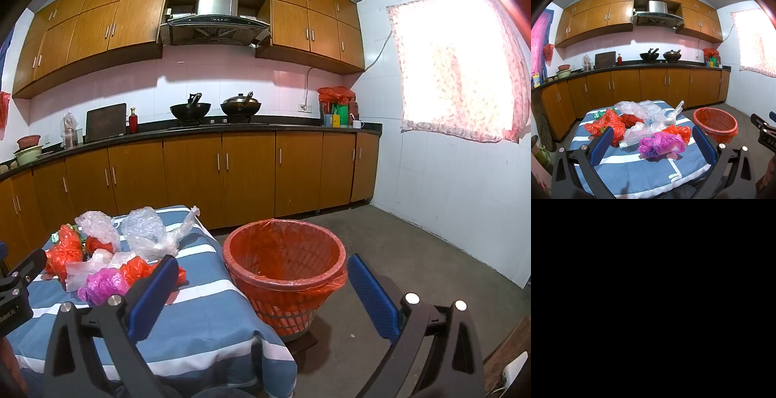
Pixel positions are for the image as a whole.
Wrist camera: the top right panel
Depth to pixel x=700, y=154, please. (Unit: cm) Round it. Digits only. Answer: 24
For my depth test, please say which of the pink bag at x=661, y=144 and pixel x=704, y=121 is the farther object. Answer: pixel x=704, y=121
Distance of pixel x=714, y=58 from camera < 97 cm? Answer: No.
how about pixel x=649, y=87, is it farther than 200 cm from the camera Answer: No.
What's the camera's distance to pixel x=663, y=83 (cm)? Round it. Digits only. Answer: 130
